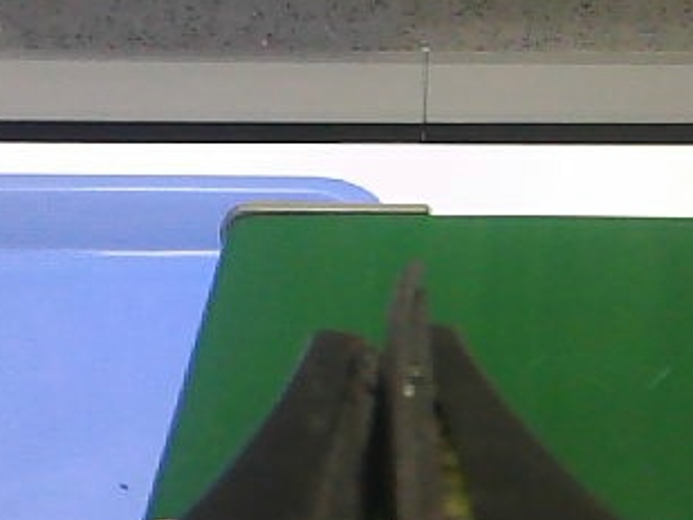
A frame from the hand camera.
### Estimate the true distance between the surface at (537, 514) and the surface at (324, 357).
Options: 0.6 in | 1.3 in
1.3 in

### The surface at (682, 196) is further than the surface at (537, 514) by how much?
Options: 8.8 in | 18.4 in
18.4 in

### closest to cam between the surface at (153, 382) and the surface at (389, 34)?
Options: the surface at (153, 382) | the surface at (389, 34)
the surface at (153, 382)

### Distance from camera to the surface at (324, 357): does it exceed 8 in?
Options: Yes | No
No

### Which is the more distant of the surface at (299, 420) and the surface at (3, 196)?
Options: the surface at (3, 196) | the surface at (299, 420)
the surface at (3, 196)

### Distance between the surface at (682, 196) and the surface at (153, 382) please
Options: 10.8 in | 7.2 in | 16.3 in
10.8 in

